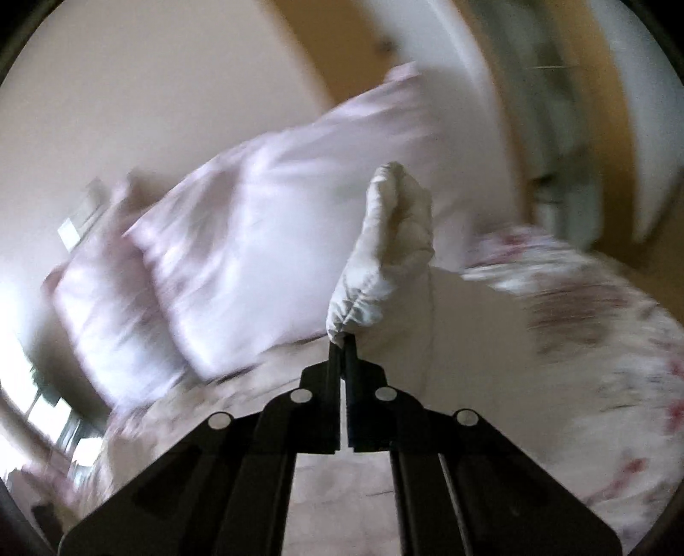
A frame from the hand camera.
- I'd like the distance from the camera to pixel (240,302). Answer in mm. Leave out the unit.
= 344
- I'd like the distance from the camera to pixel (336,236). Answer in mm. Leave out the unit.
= 312
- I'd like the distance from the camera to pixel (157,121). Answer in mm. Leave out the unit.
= 348
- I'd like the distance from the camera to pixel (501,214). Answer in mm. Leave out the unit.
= 513
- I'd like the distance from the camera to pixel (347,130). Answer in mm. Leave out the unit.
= 301
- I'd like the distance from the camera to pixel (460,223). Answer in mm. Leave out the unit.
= 360
